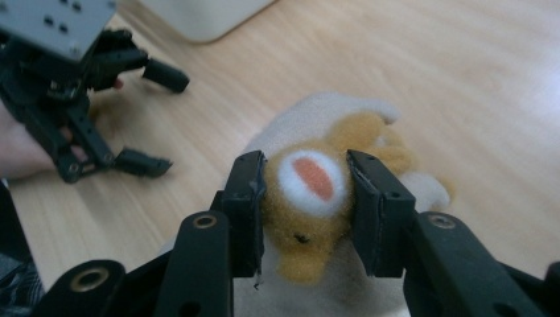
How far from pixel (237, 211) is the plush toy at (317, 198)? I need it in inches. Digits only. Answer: 1.0
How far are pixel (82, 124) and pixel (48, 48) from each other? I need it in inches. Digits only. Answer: 2.2
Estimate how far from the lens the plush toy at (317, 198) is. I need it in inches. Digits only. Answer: 3.4
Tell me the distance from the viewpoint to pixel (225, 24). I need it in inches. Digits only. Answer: 12.4
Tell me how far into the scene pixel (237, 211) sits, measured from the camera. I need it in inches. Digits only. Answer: 2.9
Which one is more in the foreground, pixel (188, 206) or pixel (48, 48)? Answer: pixel (48, 48)
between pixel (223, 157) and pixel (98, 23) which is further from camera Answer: pixel (223, 157)
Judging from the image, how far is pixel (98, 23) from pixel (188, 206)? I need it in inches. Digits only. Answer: 5.7
